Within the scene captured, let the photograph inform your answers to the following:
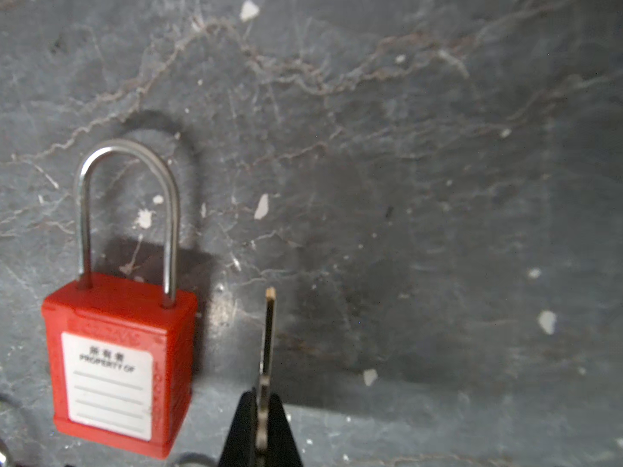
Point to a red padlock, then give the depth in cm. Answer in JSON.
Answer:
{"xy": [121, 367], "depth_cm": 7.4}

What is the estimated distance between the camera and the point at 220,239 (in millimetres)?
85

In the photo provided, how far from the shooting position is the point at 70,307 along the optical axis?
7.0cm

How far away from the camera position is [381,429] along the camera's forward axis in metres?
0.103

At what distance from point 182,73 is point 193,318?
0.066 metres

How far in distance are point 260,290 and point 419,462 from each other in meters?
0.081

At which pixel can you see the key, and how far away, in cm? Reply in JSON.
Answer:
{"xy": [269, 336], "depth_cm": 9.1}

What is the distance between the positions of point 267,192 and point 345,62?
0.036m

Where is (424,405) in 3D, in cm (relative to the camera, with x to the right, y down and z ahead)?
(3.5, 5.2, 10.1)

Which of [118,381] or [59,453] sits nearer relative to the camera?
[118,381]

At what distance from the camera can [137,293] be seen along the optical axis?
0.080 m

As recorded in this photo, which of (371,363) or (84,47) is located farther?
(371,363)

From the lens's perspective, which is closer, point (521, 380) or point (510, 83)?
point (510, 83)

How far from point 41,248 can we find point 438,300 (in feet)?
0.418

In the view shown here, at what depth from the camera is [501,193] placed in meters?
0.084

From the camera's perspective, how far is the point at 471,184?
8.3cm

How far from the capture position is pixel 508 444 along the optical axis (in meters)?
0.105

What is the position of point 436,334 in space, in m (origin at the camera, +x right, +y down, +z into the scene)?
(0.036, 0.028, 0.094)

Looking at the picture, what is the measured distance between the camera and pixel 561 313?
9.3cm
